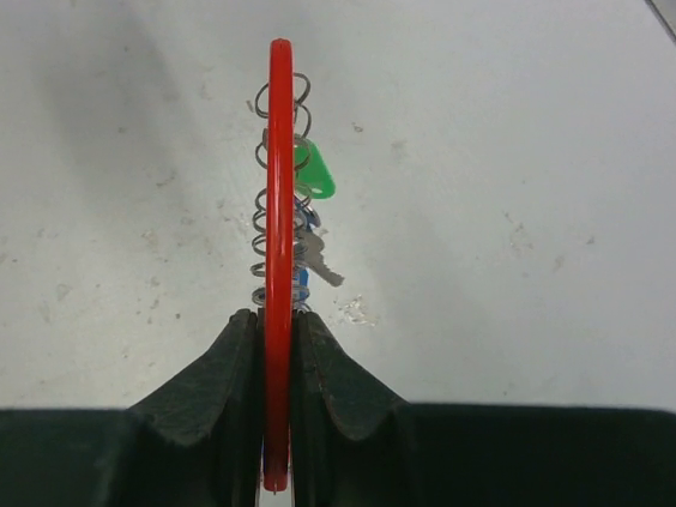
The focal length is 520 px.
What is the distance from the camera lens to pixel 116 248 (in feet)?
1.321

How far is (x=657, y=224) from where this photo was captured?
440 mm

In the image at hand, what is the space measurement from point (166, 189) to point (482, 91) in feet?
0.913

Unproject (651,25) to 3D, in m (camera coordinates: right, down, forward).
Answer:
(0.271, -0.198, 0.480)

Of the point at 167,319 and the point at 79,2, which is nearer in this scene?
the point at 167,319

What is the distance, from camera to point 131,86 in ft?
1.424

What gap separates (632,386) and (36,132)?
1.699ft

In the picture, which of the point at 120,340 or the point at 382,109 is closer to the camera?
the point at 120,340

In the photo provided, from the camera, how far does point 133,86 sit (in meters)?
0.434

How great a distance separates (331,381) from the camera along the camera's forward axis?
3.69 inches

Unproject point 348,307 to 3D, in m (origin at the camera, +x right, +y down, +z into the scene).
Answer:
(0.007, 0.042, 0.407)

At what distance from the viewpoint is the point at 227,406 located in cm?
8.0

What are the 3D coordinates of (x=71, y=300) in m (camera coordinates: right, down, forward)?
(-0.211, 0.037, 0.391)

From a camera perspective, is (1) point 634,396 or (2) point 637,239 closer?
(1) point 634,396

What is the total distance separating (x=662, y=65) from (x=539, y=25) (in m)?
0.108

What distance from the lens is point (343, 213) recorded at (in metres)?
0.423

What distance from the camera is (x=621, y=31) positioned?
47.7 cm

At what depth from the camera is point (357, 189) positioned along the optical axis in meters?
0.428

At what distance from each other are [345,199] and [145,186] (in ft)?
0.540

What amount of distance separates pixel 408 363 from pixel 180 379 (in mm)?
325

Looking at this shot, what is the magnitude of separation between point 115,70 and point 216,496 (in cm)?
45.7
